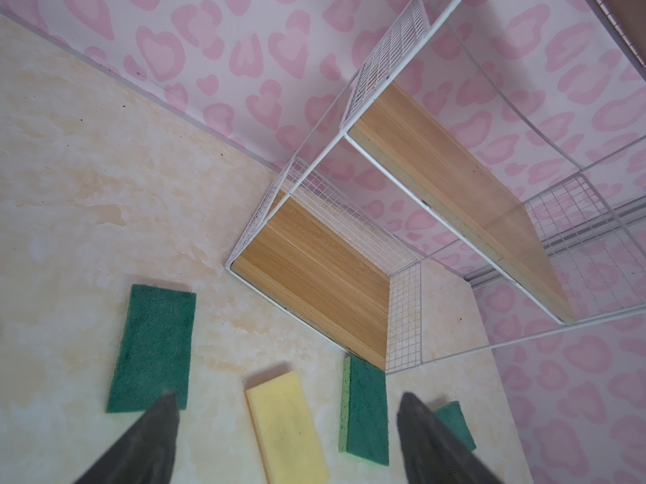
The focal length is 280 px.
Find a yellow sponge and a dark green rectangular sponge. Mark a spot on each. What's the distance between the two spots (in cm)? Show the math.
Yellow sponge: pixel (297, 471), depth ≈ 30.4 cm
Dark green rectangular sponge: pixel (151, 371), depth ≈ 27.4 cm
Offset in the image plane ≈ 18.3 cm
Depth offset = 30.4 − 27.4 = 3.0 cm
Distance = √(offset in the image plane² + depth offset²) = √(18.3² + 3.0²) = 18.5 cm
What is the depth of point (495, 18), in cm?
38.3
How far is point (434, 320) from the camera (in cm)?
61.7
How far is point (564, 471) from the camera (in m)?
0.56
